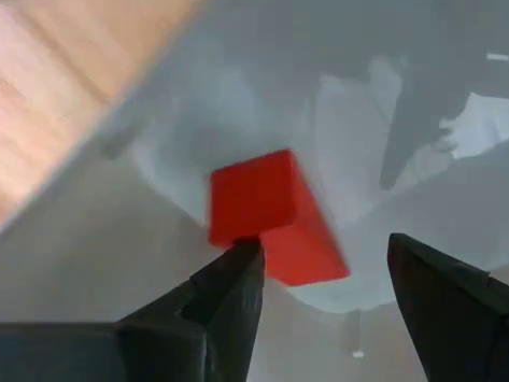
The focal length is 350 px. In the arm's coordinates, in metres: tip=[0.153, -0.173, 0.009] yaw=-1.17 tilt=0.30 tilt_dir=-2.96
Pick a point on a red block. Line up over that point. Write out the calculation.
Red block: at (271, 215)
Going straight down, the gripper lands at: (332, 204)
Gap right in the picture ~ -0.019 m
Gap up in the picture ~ 0.011 m, ignoring height (the point only appears below the landing spot because of the viewpoint)
Picture right, in the arm's axes = (cos(yaw), sin(yaw)) = (cos(-1.17), sin(-1.17)) = (0.390, -0.921)
Picture up, in the arm's axes = (-sin(yaw), cos(yaw)) = (0.921, 0.390)
Move = gap right * picture right + gap up * picture up = -0.019 * (0.390, -0.921) + 0.011 * (0.921, 0.390) = (0.003, 0.022) m
New position = tip + move = (0.153, -0.173) + (0.003, 0.022) = (0.156, -0.151) m
Length of the move = sqrt(0.003**2 + 0.022**2) = 0.022 m
Already lined up (within 0.02 m)? 0.022 >= 0.02, so no
